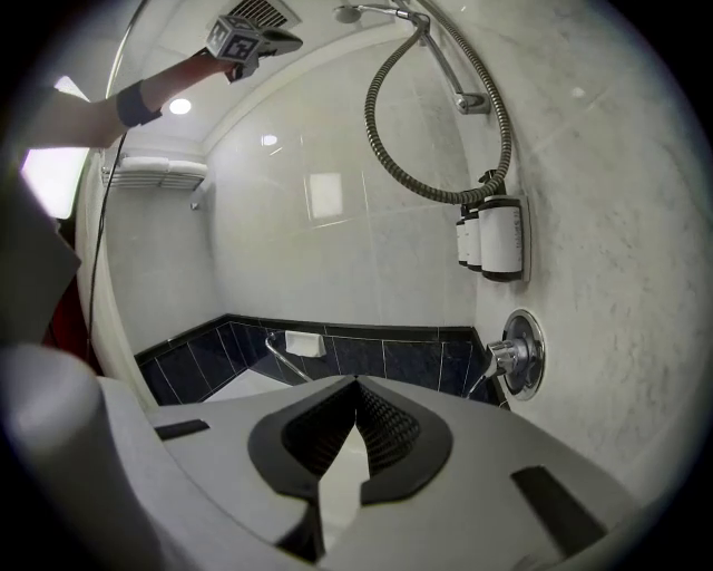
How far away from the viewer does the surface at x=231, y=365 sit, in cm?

Roughly 105.1 cm

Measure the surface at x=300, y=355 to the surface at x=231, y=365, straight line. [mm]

Roughly 792 mm

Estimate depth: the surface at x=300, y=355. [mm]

Roughly 774 mm

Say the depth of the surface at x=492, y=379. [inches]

Roughly 11.8 in

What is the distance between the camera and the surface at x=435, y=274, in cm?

Roughly 51.4 cm

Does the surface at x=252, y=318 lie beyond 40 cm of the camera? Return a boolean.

True

